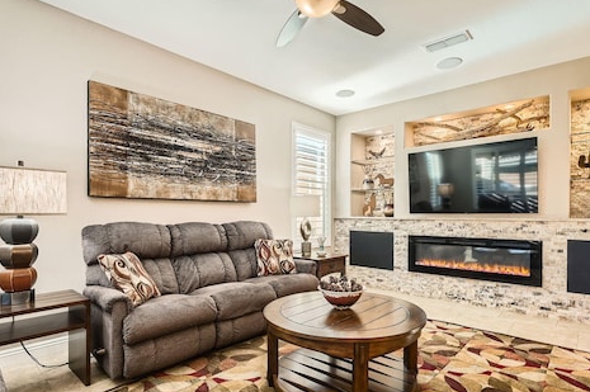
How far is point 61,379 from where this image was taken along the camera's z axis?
2.49m

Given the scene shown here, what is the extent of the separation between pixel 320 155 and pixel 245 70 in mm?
2111

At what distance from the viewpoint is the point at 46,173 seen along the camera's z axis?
237 cm

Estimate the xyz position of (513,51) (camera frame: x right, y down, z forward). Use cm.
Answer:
(236, -156, 381)

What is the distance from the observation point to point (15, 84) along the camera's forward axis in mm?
2950

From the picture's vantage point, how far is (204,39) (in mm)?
3681

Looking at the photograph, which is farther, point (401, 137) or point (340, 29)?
point (401, 137)

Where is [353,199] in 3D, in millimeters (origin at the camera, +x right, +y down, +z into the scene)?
(1035, 74, 6155)

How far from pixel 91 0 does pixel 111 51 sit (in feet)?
1.72

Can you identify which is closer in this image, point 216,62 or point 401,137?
point 216,62

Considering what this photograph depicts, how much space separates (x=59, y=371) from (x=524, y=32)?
5.02m

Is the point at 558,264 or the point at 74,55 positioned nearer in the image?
the point at 74,55

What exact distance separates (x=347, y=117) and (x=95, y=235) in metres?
4.51

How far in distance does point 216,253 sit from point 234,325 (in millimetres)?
971

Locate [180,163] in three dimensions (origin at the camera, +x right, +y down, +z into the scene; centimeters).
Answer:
(-126, -36, 395)

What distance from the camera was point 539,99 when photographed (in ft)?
14.7

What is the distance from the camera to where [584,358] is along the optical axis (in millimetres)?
2743

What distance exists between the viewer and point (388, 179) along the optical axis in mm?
5903

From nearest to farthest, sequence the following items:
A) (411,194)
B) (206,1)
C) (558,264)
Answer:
(206,1), (558,264), (411,194)

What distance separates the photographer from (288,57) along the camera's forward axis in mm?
4038

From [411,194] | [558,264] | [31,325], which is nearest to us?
[31,325]

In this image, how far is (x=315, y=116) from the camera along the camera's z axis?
595 cm

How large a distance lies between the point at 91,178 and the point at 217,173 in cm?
139
